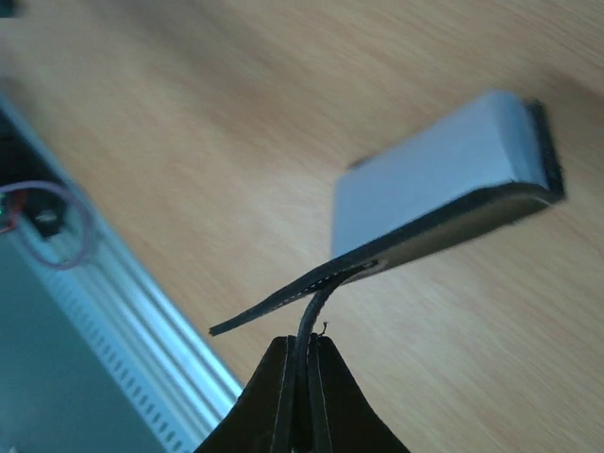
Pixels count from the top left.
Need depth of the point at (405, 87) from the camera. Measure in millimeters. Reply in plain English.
The scene depth at the point at (405, 87) is 209 millimetres.

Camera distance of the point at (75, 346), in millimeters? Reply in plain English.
Measured from the camera, the point at (75, 346) is 411 millimetres away.

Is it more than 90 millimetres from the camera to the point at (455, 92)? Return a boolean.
True

